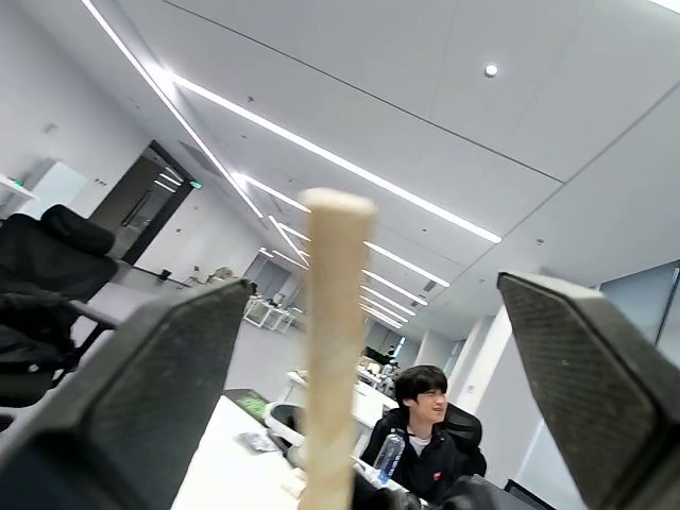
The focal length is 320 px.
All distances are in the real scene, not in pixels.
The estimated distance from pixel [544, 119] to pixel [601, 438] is 92.7 in.
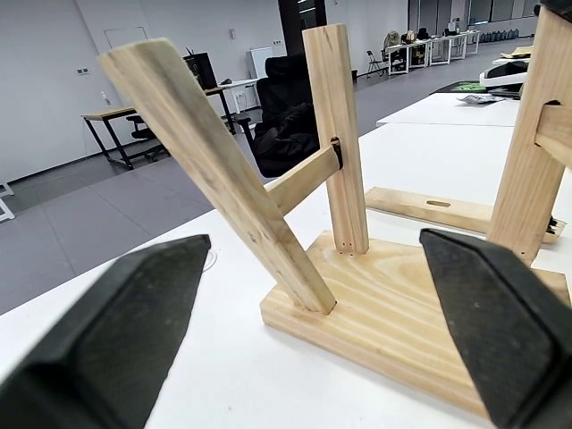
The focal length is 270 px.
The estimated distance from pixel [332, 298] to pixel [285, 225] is 3.6 in.
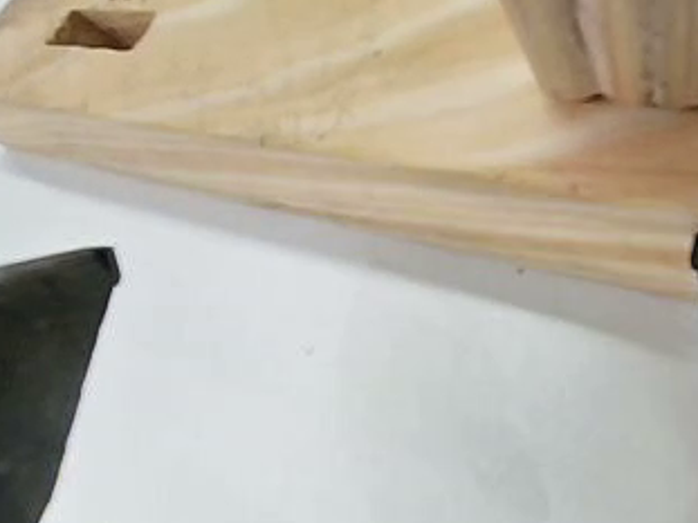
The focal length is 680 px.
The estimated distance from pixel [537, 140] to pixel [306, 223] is 2.5 in.
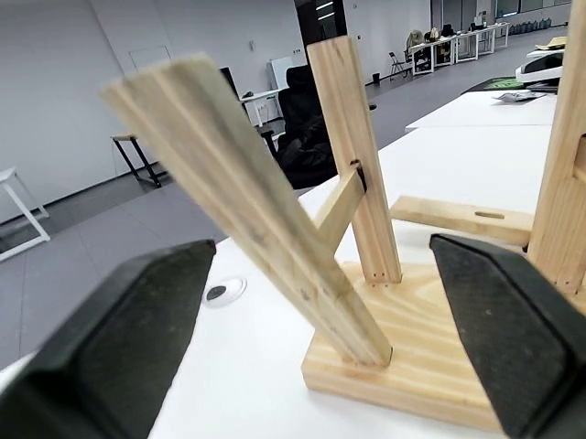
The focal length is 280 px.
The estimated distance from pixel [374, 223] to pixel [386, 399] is 5.3 in.
